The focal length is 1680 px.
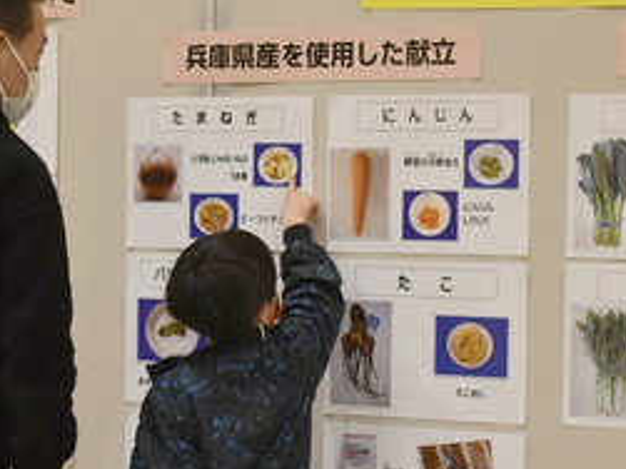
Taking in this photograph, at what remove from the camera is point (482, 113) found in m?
3.16

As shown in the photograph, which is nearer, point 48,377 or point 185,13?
point 48,377

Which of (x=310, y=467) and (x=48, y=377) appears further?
(x=310, y=467)

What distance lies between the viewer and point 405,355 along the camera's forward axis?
10.4ft

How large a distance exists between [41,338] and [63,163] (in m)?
0.80

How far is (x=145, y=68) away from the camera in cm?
336

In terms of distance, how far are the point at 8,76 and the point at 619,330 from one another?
1178 millimetres

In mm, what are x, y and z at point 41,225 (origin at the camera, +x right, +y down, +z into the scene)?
(-437, -14, 2698)

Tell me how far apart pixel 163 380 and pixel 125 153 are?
24.7 inches

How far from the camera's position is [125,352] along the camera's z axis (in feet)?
11.0

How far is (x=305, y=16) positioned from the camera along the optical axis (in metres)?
3.27

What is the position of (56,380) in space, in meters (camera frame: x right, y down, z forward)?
(-0.42, 0.24, 2.71)

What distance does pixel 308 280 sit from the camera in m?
3.05

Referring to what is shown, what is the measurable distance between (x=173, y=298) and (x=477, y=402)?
640mm

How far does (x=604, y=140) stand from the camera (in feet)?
10.1

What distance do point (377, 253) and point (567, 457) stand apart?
517 mm

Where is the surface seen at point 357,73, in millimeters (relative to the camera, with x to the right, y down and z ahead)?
(83, -302, 3212)

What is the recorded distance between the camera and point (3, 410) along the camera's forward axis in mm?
2742

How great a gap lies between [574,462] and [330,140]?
76cm

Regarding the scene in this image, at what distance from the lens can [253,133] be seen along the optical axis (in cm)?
327
